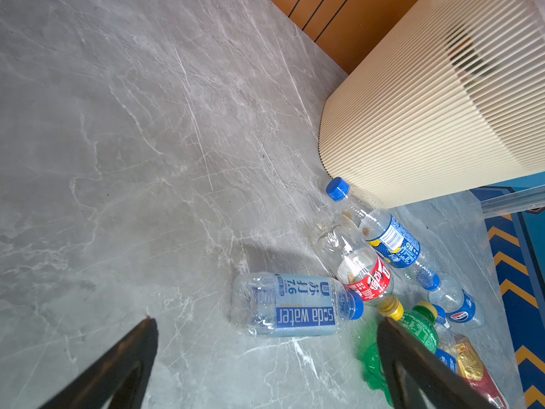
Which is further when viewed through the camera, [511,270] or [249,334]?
[511,270]

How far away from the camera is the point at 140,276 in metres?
0.209

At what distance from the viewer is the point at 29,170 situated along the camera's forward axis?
7.36 inches

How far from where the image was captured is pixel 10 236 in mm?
171

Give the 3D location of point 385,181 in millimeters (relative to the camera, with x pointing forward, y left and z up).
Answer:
(354, -172, 33)

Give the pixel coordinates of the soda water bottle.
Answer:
(289, 306)

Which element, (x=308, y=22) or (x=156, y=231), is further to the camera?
(x=308, y=22)

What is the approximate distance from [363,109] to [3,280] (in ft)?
1.316

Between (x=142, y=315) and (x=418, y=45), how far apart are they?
1.279 ft

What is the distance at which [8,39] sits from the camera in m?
0.203

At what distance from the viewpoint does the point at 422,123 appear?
0.869 ft

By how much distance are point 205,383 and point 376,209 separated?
0.294 m

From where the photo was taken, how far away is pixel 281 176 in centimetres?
33.3

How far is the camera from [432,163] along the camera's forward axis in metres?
0.294

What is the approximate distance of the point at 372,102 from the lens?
1.019 feet

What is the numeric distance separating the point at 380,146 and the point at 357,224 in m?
0.111

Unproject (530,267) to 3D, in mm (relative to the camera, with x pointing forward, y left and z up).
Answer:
(677, -743, -168)

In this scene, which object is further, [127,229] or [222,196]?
[222,196]
